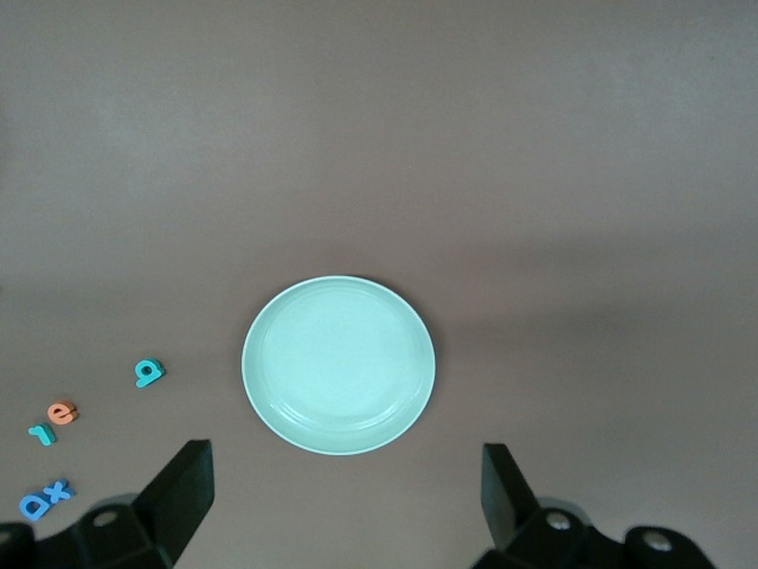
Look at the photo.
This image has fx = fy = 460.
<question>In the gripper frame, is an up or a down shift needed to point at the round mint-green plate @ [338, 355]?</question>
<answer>down</answer>
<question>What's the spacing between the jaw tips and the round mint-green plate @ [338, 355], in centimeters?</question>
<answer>32.8</answer>
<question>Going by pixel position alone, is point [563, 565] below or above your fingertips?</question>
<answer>below</answer>
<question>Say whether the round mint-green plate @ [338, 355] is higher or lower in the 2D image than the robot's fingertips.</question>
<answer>higher</answer>
